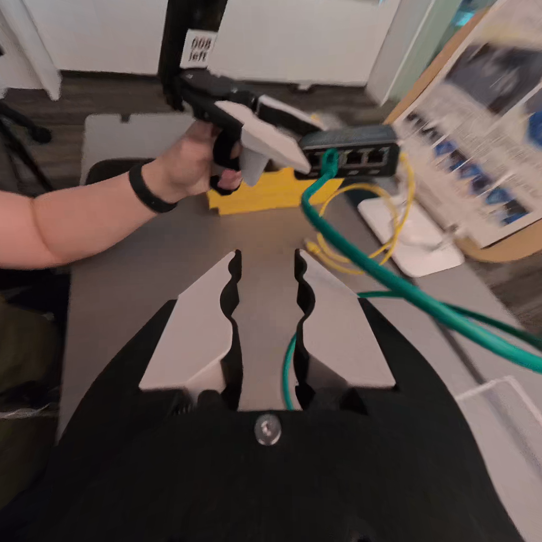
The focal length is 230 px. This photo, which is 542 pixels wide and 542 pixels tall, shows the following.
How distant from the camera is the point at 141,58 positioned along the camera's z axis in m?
2.09

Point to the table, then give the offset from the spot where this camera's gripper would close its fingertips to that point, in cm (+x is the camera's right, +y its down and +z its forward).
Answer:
[182, 249], offset (-16.3, -2.8, 26.9)

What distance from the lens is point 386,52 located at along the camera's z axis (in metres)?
2.65

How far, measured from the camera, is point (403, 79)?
2.83 meters

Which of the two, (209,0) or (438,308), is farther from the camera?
(209,0)

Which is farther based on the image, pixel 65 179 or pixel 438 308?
pixel 65 179

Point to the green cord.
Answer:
(366,263)

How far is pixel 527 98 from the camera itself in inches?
11.76

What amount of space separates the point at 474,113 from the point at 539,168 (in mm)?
125

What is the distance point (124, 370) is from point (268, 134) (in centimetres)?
18.8

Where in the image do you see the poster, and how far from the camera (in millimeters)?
(481,137), 336 millimeters

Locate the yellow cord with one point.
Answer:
(400,225)

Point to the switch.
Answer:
(349, 152)

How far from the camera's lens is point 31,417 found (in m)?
0.29

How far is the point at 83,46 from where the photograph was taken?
1.91m

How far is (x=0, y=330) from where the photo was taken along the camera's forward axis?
1.023 feet

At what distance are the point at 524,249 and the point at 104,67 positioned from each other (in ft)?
10.25

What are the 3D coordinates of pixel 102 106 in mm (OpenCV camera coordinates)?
(-1401, -1375, 1895)

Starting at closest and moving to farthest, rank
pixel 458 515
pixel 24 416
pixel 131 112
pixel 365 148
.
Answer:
pixel 458 515 → pixel 365 148 → pixel 24 416 → pixel 131 112

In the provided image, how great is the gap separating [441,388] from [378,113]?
136.27 inches

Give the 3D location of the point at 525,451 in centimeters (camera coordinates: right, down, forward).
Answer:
(36.7, 26.0, 32.8)

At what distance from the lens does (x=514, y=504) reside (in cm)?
29.3
